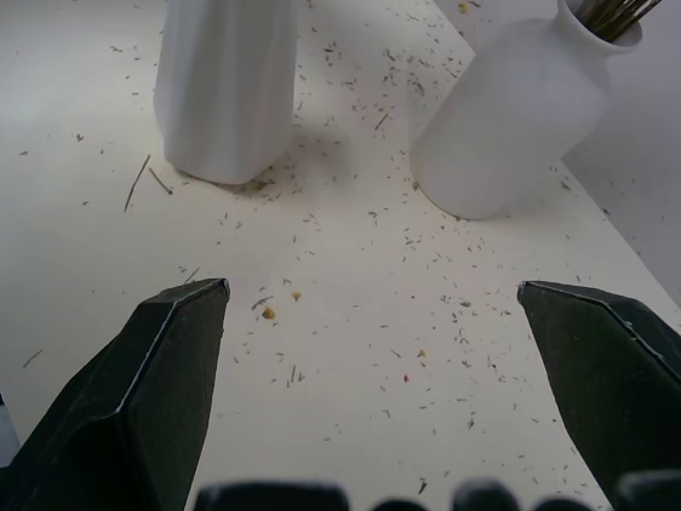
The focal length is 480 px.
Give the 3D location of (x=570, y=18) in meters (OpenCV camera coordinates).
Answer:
(0.108, -0.112, 0.221)

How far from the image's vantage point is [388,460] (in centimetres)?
25.4

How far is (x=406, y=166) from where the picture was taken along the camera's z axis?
34.2 centimetres

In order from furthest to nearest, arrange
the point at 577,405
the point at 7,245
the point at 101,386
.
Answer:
the point at 7,245
the point at 577,405
the point at 101,386

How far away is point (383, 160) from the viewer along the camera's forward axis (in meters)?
0.338

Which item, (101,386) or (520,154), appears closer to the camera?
(101,386)

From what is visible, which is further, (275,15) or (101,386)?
(275,15)

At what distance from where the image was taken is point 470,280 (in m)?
0.321

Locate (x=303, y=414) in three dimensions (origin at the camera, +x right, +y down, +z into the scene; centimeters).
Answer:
(-1.9, 8.3, 24.9)

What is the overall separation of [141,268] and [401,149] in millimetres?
198

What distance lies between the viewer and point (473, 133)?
26.8cm

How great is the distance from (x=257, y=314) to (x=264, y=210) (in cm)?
6.6

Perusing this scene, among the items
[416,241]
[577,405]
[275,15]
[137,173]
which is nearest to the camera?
[577,405]

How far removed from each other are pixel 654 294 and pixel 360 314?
0.835 feet

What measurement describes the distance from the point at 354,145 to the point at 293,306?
0.424 feet

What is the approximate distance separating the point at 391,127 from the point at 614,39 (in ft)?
0.511

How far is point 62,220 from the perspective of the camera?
247mm

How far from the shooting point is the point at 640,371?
0.230ft

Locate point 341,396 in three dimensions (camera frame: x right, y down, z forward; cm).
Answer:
(0.0, 7.6, 26.0)

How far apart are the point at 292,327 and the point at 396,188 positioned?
127mm

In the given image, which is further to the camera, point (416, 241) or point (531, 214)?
point (531, 214)

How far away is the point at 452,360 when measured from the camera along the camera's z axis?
29.1 cm

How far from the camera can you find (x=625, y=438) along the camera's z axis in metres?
0.074
